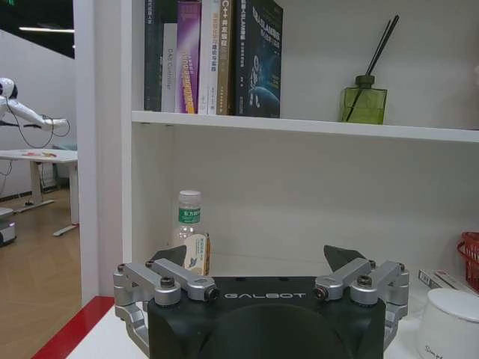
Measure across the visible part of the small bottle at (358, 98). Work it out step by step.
Physical span ≈ 9.0 cm
Edge pixels: (342, 97), (386, 101)
Span in the image = √((386 − 342)² + (101 − 97)²) = 44 px
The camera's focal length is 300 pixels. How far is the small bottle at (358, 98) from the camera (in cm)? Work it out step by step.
Depth = focal length × physical span ÷ span in the image = 300 × 9.0 ÷ 44 = 61.4 cm
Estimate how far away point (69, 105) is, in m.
4.749
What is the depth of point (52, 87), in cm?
440.7
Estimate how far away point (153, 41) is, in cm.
51.6
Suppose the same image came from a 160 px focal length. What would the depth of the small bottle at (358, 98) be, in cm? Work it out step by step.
Depth = focal length × physical span ÷ span in the image = 160 × 9.0 ÷ 44 = 32.7 cm
